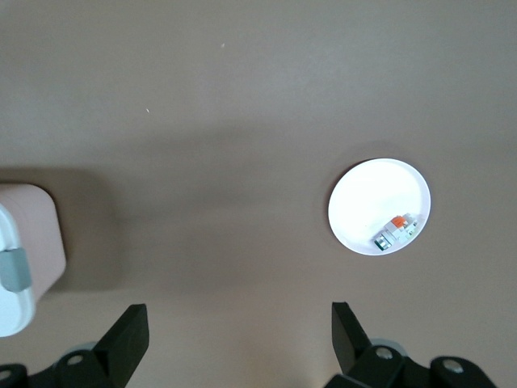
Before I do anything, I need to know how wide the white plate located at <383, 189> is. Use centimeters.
18.6 centimeters.
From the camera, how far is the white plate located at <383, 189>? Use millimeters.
571 millimeters.
